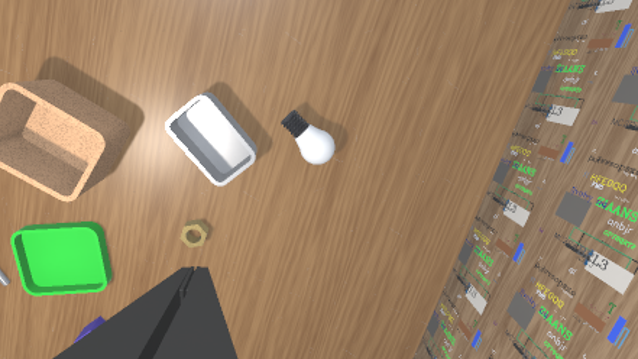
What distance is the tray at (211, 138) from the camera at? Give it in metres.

Maybe 0.452 m.

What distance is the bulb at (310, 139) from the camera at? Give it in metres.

Maybe 0.432 m.

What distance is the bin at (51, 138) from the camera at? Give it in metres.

Maybe 0.426 m.

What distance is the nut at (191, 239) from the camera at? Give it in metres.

Maybe 0.487 m.

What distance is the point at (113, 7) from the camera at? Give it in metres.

Maybe 0.390 m.

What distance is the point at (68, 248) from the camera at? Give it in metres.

Maybe 0.477 m.

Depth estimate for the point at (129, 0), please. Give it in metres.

I'd say 0.390 m.

